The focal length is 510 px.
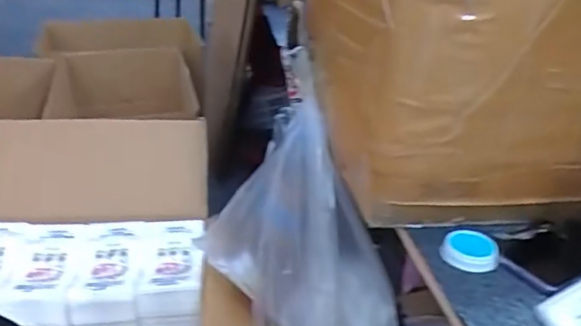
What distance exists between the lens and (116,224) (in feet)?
3.74

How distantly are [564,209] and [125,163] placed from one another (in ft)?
2.83

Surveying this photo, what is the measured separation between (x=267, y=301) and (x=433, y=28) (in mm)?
552

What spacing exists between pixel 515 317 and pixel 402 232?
0.553 feet

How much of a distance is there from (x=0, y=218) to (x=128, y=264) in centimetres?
35.6

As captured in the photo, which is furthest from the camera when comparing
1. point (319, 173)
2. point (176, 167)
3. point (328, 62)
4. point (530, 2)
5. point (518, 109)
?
point (176, 167)

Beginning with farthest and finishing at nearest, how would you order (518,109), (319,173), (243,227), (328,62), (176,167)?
(176,167) > (243,227) > (319,173) > (328,62) > (518,109)

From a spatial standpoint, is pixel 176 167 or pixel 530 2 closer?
pixel 530 2

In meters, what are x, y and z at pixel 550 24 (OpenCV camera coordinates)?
(0.265, -0.142, 0.542)

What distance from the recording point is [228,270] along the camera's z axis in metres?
0.94

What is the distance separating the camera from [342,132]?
0.75 metres

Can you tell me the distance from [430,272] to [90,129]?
2.864ft

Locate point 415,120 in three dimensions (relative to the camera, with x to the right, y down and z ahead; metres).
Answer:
(0.150, -0.051, 0.630)

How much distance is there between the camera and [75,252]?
1088mm

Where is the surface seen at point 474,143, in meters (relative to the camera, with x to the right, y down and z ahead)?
(0.214, -0.022, 0.614)

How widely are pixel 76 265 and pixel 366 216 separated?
0.68m

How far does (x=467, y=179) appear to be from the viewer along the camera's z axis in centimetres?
63.5

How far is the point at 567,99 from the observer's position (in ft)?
2.01

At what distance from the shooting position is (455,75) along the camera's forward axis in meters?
0.59

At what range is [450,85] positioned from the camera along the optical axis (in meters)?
0.59

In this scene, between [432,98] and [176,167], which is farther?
[176,167]

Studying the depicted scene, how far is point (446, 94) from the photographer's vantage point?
1.974 feet

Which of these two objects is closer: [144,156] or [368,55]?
[368,55]
